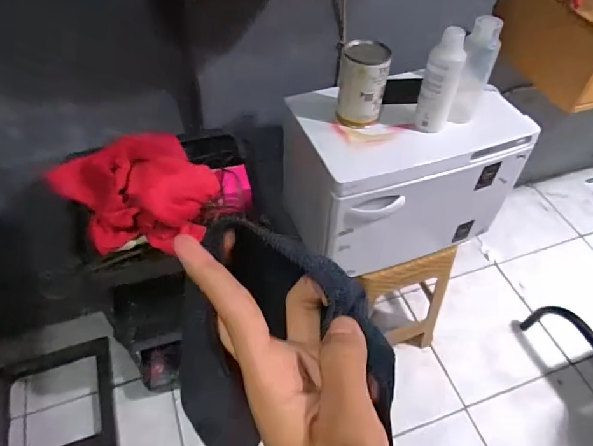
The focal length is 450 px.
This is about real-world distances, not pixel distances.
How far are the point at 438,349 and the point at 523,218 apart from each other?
0.76 meters

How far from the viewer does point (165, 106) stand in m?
0.97

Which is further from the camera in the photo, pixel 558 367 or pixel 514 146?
pixel 558 367

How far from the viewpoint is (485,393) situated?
134.8cm

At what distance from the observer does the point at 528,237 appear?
1819 mm

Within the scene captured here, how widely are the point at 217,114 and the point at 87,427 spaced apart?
961 millimetres

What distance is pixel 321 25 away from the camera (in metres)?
0.92

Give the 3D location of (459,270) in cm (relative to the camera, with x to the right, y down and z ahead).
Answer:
(60.2, 17.6, 166.5)

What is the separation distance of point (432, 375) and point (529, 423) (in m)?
0.28

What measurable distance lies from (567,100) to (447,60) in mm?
406

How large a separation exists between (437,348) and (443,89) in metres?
0.89

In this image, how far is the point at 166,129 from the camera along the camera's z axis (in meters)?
0.99

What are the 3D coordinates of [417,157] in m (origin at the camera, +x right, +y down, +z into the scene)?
(0.226, -0.122, 0.843)

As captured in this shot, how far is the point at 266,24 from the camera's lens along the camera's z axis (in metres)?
0.89

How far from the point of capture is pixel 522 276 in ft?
5.99

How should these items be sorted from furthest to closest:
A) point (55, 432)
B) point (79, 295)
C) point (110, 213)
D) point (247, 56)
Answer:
point (79, 295) → point (55, 432) → point (247, 56) → point (110, 213)

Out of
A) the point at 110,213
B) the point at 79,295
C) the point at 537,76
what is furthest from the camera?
the point at 79,295

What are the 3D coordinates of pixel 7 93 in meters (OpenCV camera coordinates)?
(-0.582, -0.260, 0.907)

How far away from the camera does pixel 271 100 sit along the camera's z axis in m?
0.96

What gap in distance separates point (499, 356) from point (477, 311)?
150 millimetres

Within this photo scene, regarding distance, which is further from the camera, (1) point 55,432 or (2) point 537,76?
(1) point 55,432

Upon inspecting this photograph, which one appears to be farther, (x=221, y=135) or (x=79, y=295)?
(x=79, y=295)

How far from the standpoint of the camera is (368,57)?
803mm
